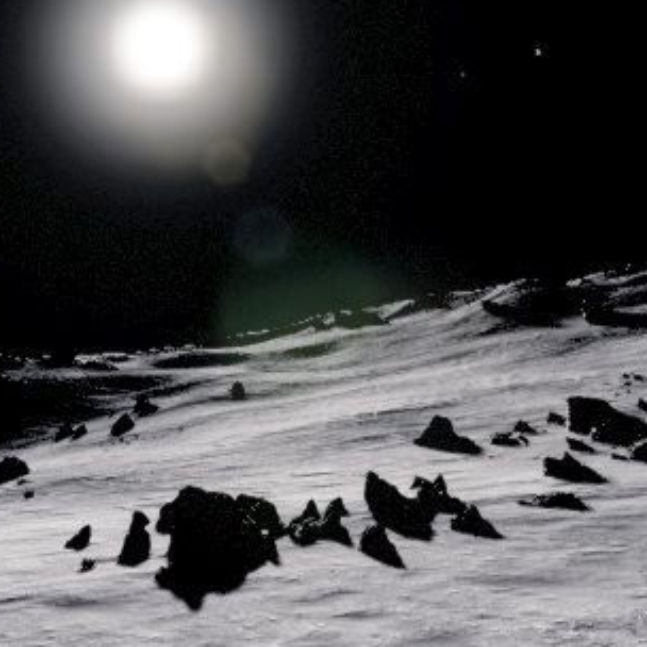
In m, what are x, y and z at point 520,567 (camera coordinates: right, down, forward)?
(2.74, 3.40, 11.23)

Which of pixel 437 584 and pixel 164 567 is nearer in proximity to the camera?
pixel 437 584

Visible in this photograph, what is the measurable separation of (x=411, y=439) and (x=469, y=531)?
18.4 meters

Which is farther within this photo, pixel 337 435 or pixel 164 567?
pixel 337 435

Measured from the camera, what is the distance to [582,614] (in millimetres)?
9030

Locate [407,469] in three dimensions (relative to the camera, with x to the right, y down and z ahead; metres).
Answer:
(2.56, 4.58, 24.42)

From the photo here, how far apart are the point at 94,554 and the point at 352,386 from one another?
5839 cm

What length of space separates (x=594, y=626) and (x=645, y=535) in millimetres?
4874

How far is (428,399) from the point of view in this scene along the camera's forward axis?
157 feet

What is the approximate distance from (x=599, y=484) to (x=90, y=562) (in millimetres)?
12283

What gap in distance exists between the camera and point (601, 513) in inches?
588

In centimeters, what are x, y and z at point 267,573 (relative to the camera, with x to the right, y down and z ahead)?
(-98, 372, 1134)

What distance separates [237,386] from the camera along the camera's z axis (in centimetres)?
7728

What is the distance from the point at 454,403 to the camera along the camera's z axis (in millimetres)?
43569

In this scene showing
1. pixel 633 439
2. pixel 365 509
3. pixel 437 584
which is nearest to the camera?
pixel 437 584

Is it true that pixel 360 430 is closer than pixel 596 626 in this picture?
No

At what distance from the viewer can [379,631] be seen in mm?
8590

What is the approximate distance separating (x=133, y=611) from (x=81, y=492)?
782 inches

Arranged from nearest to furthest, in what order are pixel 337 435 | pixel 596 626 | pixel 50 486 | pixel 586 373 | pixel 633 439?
pixel 596 626 → pixel 633 439 → pixel 50 486 → pixel 337 435 → pixel 586 373

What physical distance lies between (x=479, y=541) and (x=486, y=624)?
14.2 ft

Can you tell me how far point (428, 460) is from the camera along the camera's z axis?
25.8 m

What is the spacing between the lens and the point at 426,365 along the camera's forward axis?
8164cm

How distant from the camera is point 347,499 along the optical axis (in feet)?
63.2
